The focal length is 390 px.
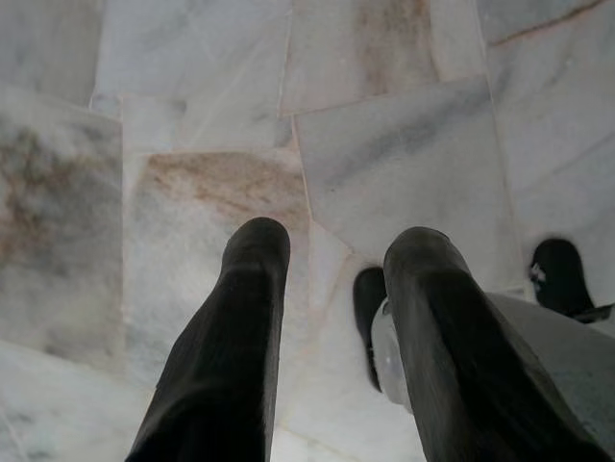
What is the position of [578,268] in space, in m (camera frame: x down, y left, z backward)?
(0.055, -0.417, -0.604)

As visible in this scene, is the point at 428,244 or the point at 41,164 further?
the point at 41,164

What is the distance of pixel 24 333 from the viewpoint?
678mm

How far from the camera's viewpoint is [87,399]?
0.672 m

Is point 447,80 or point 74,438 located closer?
point 447,80

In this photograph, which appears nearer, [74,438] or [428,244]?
[428,244]

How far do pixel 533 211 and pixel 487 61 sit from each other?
0.804 ft

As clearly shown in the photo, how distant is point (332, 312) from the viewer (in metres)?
0.634

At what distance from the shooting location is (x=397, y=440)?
0.630 meters

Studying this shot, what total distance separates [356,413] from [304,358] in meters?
0.121

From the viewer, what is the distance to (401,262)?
0.095 m

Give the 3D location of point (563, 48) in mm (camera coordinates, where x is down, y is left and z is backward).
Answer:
(-283, -390, -599)

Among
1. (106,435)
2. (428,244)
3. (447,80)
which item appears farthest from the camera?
(106,435)

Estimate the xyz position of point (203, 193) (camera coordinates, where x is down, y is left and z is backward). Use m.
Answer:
(-0.063, 0.175, -0.644)

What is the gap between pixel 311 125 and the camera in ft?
2.064

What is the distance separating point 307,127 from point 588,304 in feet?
1.694

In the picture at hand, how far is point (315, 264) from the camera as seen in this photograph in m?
0.634

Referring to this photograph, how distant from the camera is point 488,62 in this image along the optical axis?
1.993 feet

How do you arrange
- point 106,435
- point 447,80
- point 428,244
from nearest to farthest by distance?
point 428,244, point 447,80, point 106,435

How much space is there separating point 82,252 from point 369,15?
2.012ft

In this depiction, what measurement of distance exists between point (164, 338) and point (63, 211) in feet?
0.909

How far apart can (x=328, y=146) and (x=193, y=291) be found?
0.322 meters

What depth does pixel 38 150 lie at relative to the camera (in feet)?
2.190
